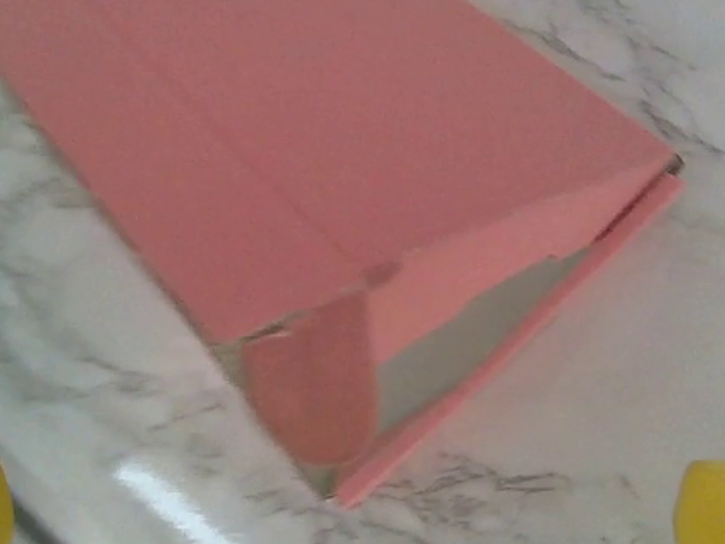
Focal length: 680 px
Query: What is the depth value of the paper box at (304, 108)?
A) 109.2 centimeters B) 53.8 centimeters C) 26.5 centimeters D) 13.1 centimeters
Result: D
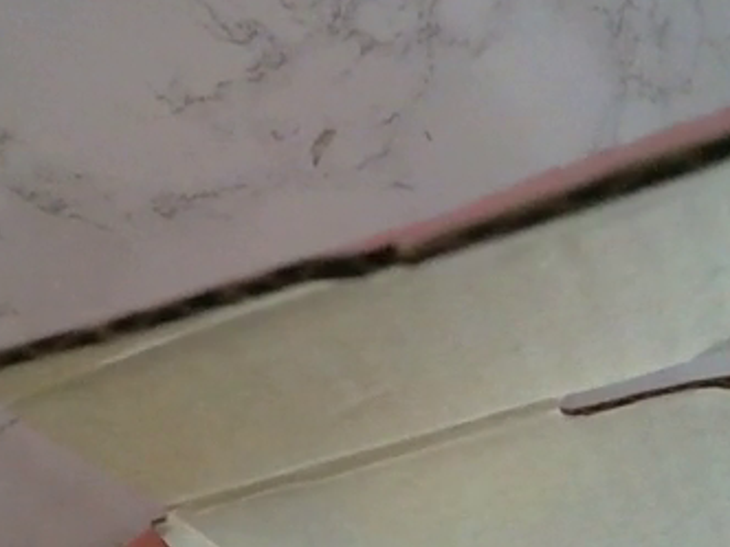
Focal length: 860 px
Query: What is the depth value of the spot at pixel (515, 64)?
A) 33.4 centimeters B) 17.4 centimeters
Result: A
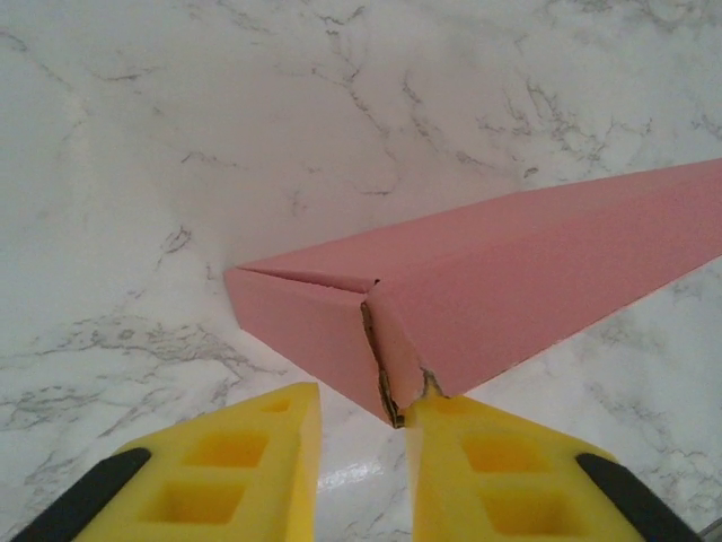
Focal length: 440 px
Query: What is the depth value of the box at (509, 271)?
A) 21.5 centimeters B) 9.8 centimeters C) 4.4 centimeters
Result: B
